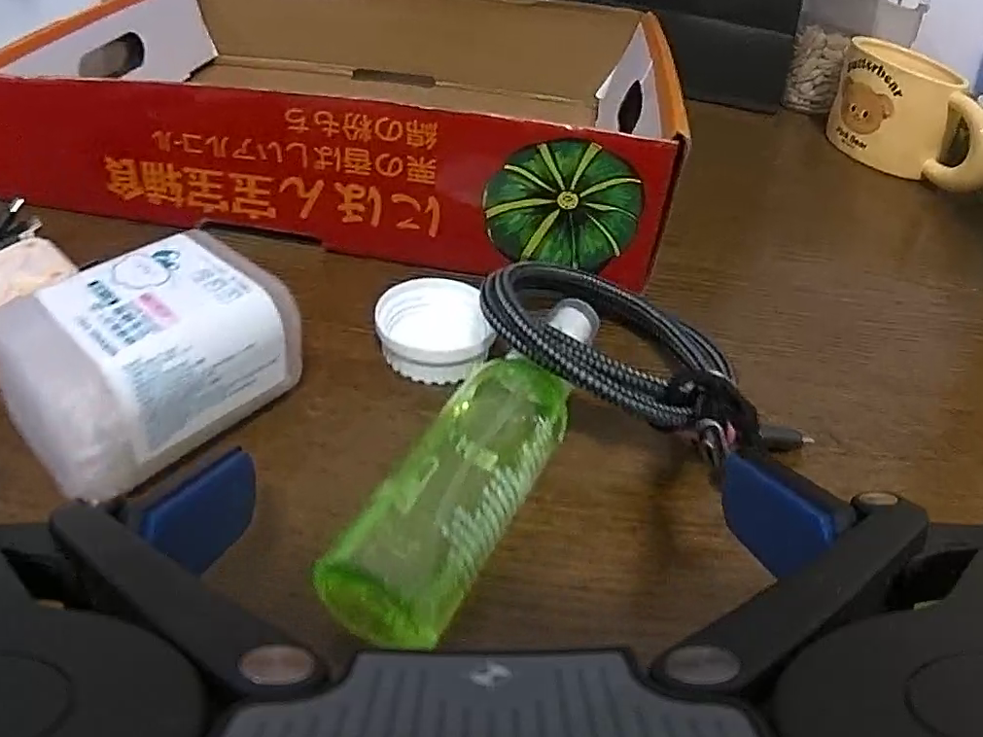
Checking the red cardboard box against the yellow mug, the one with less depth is the red cardboard box.
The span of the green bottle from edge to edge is 30 mm.
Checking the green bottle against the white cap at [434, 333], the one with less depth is the green bottle.
